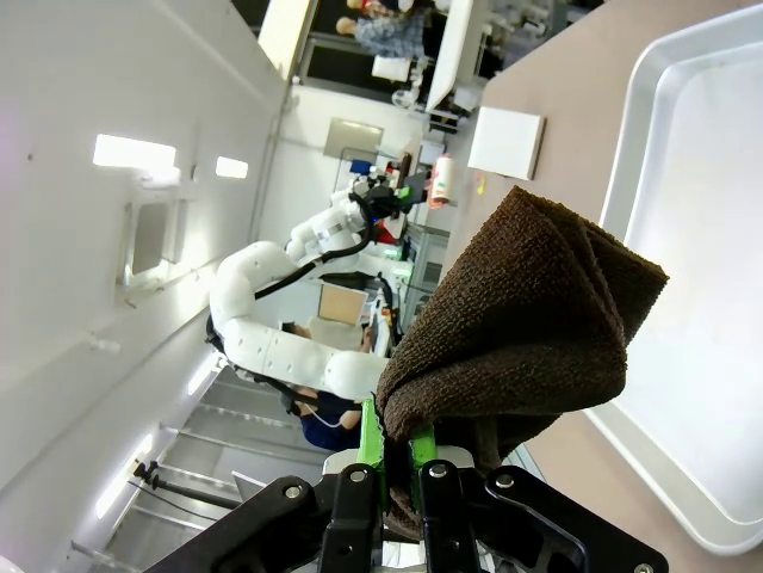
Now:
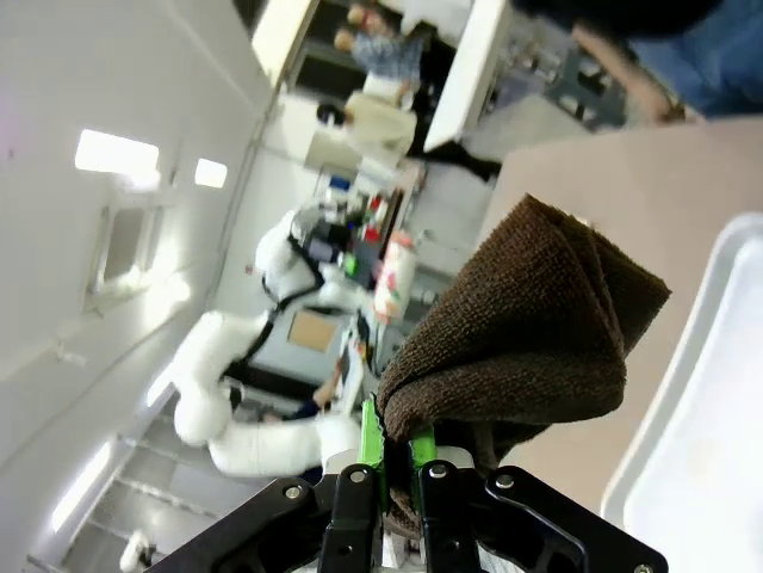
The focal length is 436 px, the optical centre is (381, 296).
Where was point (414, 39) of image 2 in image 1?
[414, 16]
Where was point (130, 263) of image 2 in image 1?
[158, 256]
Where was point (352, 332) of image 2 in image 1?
[379, 301]
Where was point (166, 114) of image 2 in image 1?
[179, 110]
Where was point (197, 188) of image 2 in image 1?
[219, 180]
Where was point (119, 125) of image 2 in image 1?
[134, 124]
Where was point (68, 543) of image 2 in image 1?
[112, 529]
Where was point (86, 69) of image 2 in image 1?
[96, 74]
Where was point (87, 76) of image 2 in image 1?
[98, 80]
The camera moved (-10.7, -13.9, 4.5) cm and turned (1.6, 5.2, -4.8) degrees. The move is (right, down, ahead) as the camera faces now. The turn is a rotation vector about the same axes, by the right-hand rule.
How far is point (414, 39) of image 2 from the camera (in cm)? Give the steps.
In image 1: (414, 16)
Lens distortion: too large to triangulate
Depth by eye ~ 351.0 cm
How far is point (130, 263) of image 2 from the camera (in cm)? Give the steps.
In image 1: (158, 256)
Lens distortion: too large to triangulate
Depth by eye ~ 293.9 cm
